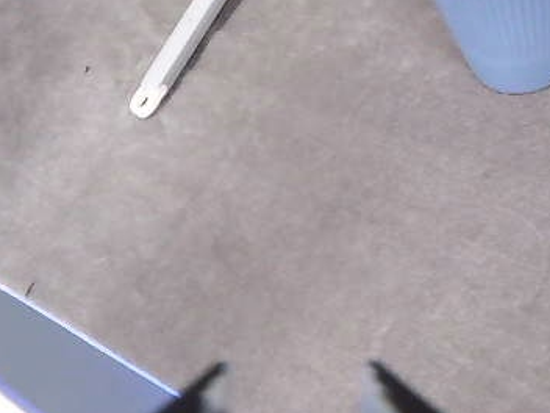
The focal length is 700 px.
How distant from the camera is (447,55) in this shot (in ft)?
1.28

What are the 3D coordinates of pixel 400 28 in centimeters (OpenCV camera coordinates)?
(7.2, -10.2, 40.9)

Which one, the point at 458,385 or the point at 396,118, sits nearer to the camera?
the point at 458,385

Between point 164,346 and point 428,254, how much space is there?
15.2cm

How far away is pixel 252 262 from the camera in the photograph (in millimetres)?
385

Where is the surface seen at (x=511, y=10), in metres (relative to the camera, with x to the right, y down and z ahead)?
(0.101, -0.083, 0.302)

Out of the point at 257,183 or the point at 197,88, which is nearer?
the point at 257,183

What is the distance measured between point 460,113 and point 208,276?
0.533ft

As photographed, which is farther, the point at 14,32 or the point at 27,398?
the point at 14,32

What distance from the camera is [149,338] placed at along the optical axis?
1.281 feet

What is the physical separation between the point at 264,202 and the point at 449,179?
0.10 meters

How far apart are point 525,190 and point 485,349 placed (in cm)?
8.2

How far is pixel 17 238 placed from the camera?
46.0 centimetres

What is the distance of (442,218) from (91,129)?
24.6 centimetres

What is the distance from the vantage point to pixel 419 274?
344mm

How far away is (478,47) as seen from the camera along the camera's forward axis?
0.33 m

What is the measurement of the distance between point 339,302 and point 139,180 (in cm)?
15.8

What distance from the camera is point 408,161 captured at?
37.2cm

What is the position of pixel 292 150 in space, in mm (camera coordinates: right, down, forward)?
(10, -32, 404)

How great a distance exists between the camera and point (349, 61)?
41.4 centimetres

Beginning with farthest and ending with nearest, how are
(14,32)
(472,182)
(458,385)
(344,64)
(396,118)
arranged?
1. (14,32)
2. (344,64)
3. (396,118)
4. (472,182)
5. (458,385)

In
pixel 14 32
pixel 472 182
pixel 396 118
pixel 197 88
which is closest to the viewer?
pixel 472 182

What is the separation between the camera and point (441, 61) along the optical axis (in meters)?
0.39
